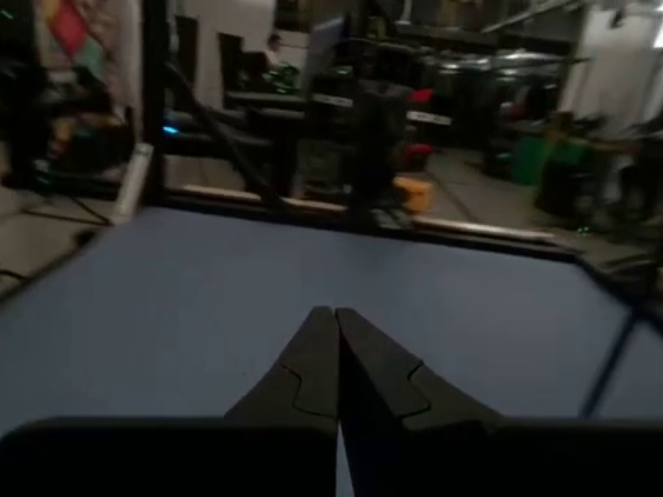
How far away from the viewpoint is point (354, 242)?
2.347 ft

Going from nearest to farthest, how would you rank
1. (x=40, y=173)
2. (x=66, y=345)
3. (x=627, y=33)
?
1. (x=66, y=345)
2. (x=40, y=173)
3. (x=627, y=33)

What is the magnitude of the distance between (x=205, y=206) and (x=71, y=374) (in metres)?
0.459

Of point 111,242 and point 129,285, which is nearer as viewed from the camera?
point 129,285

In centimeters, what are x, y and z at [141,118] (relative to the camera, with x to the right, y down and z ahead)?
(-30.2, -20.8, 69.0)

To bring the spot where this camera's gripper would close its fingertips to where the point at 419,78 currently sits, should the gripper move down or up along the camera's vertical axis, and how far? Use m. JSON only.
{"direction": "up", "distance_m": 0.239}

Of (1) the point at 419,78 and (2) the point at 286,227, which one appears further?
(2) the point at 286,227

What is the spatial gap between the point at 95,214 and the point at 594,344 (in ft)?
2.242

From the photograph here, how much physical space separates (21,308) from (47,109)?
17.59 inches

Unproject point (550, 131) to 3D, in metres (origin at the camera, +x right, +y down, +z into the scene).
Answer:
(2.256, -1.211, 4.840)

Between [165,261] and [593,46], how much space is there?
5333mm

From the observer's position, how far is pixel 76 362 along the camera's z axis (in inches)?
13.67

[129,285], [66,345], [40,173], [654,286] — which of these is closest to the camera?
[654,286]

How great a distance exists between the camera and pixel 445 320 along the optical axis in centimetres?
51.6

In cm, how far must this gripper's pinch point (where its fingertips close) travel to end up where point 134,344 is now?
33.0

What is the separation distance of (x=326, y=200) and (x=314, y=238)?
11.8cm

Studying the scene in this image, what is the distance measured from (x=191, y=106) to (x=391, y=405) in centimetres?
70.5

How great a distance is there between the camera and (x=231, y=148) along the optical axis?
2.299 feet

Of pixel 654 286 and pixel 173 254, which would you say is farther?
pixel 173 254

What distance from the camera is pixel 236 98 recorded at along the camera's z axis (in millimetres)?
1256

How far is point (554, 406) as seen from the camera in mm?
399

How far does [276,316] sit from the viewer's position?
0.467 meters

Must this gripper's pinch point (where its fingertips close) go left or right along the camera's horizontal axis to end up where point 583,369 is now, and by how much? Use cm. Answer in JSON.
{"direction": "right", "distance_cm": 24.6}

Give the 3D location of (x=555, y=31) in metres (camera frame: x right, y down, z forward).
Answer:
(2.296, -2.240, 4.800)

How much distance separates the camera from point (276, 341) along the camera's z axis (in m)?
0.423

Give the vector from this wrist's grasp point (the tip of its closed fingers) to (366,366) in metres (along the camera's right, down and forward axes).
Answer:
(0.004, 0.001, -0.034)

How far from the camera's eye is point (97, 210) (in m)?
0.672
